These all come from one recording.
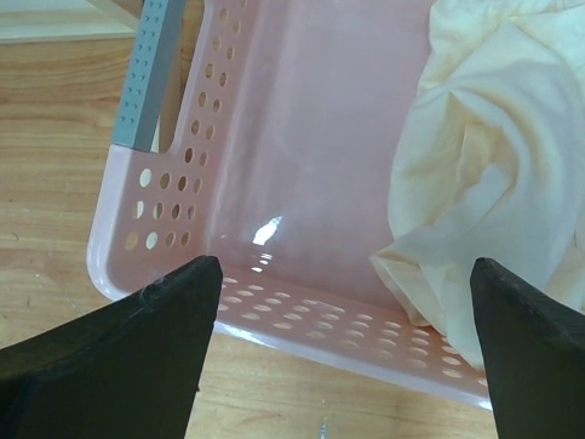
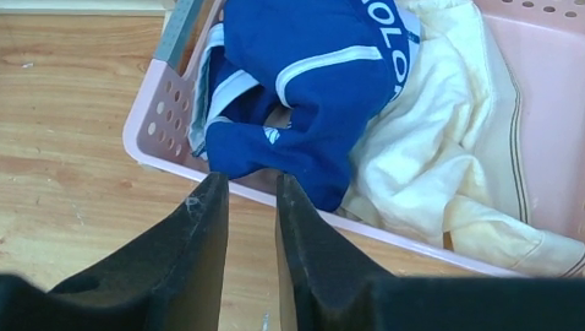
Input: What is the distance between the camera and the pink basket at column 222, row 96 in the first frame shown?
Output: 28.7 cm
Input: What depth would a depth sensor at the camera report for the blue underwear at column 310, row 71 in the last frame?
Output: 29.4 cm
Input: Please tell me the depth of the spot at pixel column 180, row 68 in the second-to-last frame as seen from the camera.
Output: 25.1 cm
